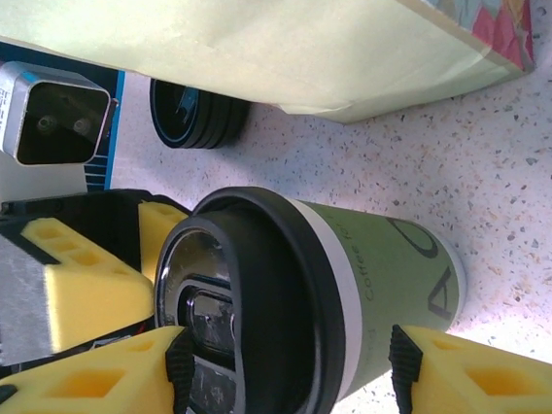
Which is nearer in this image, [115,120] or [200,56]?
[200,56]

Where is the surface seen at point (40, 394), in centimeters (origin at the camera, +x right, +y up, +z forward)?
(-3.9, -3.1, 6.3)

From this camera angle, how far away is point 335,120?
0.788 feet

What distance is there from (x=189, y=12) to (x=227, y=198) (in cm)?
5.7

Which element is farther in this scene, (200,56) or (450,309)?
(450,309)

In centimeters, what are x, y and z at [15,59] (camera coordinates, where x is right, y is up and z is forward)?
(-41.1, 23.2, 60.1)

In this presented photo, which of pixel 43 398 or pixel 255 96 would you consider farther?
pixel 255 96

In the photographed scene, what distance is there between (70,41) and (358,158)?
0.541 feet

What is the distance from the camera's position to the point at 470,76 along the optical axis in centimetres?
15.9

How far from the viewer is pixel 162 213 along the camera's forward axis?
0.687 ft

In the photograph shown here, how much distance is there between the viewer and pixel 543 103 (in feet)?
0.522

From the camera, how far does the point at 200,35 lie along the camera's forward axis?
12.3cm

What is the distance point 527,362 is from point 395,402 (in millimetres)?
167

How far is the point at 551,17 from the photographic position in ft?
0.517

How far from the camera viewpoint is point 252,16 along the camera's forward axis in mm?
113

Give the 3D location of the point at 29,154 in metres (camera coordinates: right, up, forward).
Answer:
(-0.112, 0.024, 0.173)

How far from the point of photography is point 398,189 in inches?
8.46

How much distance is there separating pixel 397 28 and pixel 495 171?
9.2 centimetres

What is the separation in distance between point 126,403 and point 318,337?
0.051 metres

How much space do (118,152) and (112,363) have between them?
2.047ft

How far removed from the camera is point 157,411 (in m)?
0.074

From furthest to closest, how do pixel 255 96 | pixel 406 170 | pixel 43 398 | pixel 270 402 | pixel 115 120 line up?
1. pixel 115 120
2. pixel 406 170
3. pixel 255 96
4. pixel 270 402
5. pixel 43 398

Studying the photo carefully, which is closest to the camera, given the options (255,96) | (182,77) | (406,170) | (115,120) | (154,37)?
(154,37)
